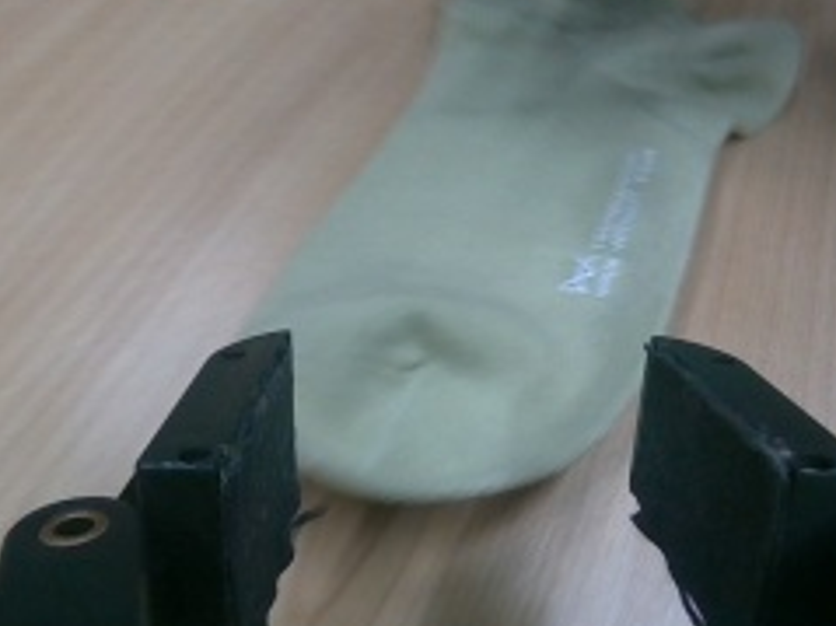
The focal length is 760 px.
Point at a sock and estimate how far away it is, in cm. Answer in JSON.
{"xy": [473, 292], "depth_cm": 15.2}
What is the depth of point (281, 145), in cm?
18.0
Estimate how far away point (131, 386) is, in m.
0.139
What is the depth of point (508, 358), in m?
0.143
